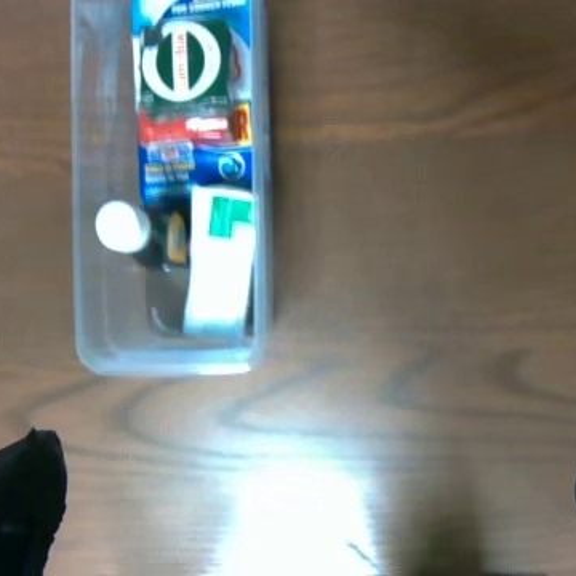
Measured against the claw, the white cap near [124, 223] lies left.
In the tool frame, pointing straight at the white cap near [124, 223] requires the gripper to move down.
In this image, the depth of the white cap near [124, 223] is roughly 337 millimetres.
